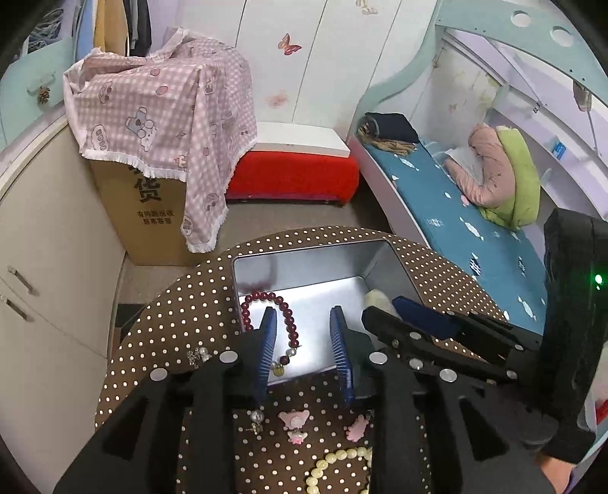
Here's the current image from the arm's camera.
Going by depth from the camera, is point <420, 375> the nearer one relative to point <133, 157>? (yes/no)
Yes.
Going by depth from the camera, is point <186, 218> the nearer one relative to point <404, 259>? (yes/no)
No.
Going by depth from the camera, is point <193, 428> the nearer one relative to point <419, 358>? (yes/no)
Yes.
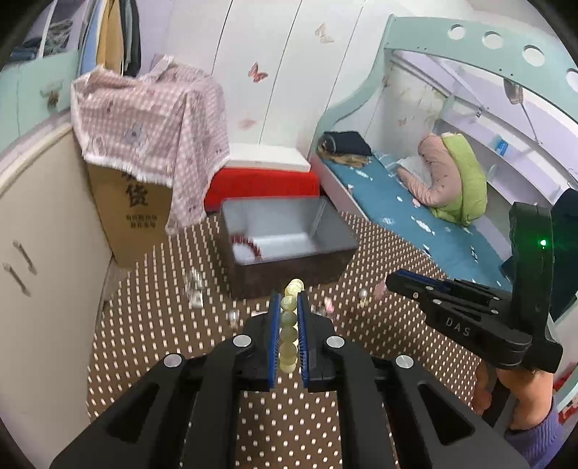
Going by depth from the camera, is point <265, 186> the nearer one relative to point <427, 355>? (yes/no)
No.
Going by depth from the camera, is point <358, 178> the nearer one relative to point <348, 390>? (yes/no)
No.
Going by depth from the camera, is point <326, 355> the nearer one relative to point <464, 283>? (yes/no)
Yes.
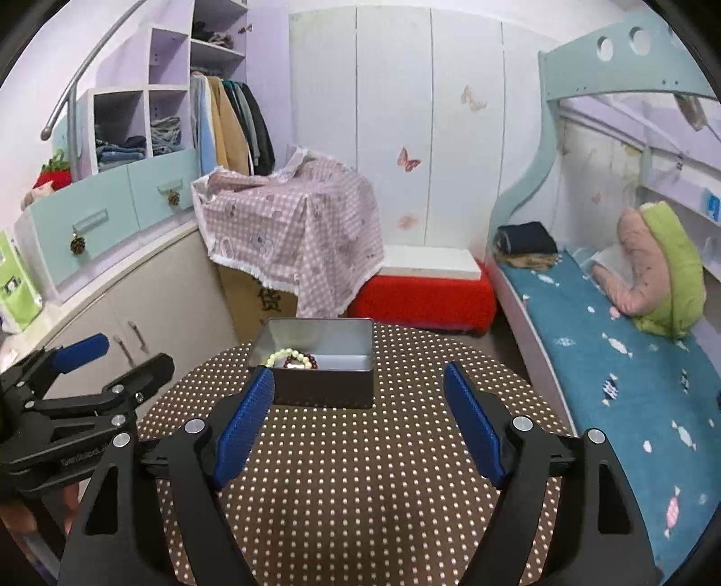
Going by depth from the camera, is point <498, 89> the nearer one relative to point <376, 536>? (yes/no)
No.
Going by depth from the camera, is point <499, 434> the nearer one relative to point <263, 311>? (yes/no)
Yes.
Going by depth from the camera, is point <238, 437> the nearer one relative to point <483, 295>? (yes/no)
Yes.
